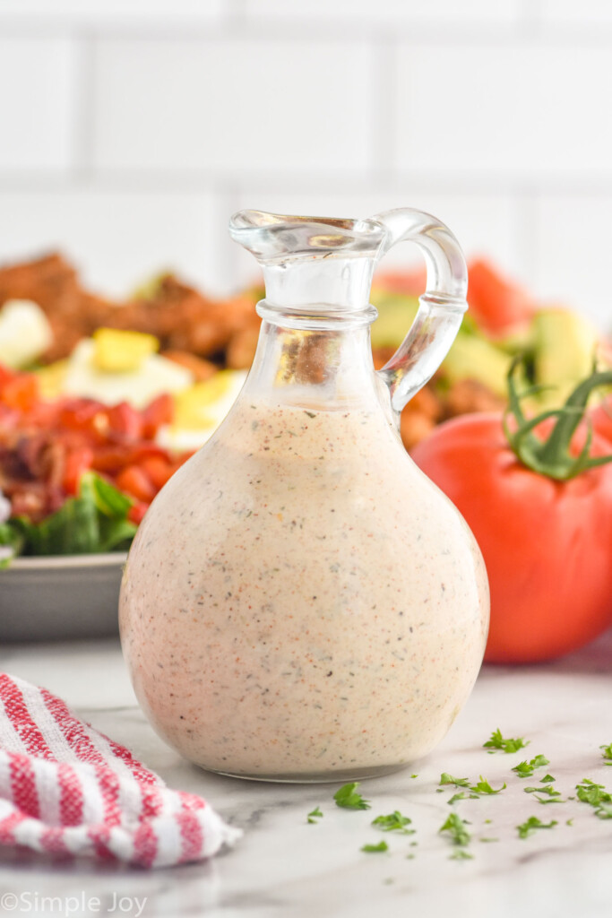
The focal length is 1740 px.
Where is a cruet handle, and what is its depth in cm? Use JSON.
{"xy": [430, 303], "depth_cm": 44.3}
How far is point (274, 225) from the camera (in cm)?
40.3
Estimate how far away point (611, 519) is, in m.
0.526
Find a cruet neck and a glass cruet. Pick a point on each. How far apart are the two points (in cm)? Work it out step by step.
Cruet neck: at (312, 260), depth ≈ 40.9 cm
Glass cruet: at (312, 534), depth ≈ 40.2 cm
Gap in the image plane ≈ 6.4 cm
Depth gap = 40.9 - 40.2 = 0.7 cm
Straight-line distance = sqrt(gap in the image plane^2 + depth gap^2) = sqrt(6.4^2 + 0.7^2) = 6.4 cm
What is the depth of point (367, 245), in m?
0.410
